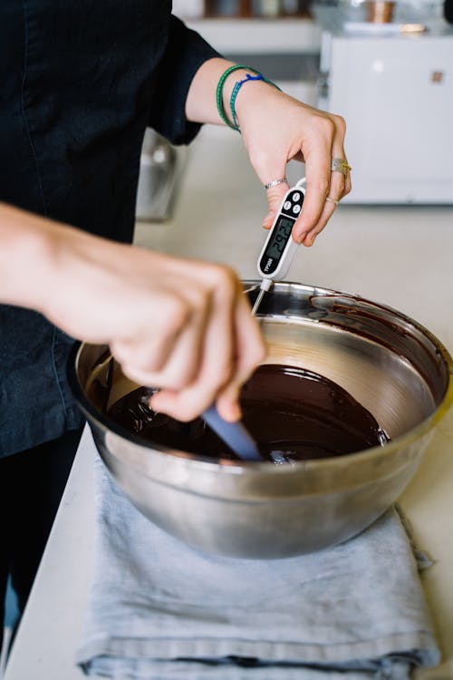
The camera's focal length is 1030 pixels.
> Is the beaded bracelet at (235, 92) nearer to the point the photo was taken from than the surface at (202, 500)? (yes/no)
No
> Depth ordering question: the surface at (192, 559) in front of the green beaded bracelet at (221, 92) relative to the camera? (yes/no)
Yes
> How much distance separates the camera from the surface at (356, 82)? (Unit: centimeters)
It's roughly 123.7 cm from the lens.
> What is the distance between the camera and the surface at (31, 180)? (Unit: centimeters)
Roughly 82.3 cm.
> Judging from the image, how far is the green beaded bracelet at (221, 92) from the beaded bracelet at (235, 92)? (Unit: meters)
Approximately 0.024 m.
